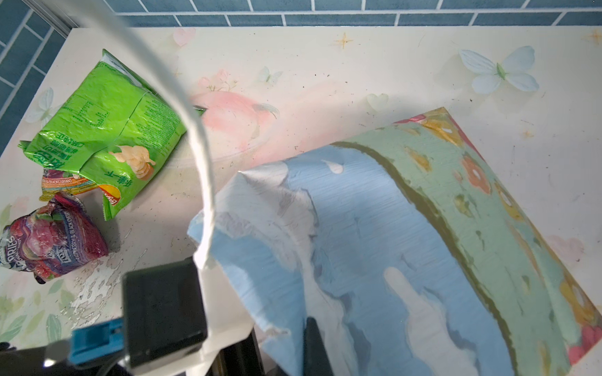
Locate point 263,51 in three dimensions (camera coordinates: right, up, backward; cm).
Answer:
(-7.2, 24.6, -45.9)

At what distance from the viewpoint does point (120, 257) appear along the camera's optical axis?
14.19 inches

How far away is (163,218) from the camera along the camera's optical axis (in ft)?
1.221

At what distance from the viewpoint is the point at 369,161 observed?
17.0cm

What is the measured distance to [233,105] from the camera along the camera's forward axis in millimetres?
426

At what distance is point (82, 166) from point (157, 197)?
0.108m

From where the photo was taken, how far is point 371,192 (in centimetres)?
15.9

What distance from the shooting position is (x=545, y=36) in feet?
1.250

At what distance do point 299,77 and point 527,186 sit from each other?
1.221ft

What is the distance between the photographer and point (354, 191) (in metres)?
0.156

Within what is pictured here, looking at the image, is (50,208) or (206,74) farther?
(206,74)

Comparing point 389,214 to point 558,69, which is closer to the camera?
point 389,214

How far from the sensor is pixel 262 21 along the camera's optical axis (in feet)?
1.602

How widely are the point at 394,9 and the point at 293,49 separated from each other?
18.8cm

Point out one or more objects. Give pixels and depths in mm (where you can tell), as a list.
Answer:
- paper bag (410, 249): 144 mm
- crumpled purple berry packet (53, 245): 310 mm
- white cord handle (200, 152)

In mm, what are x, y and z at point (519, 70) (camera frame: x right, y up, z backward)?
(337, 171, -369)

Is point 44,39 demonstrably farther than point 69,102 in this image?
Yes

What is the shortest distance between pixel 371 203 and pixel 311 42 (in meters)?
0.396
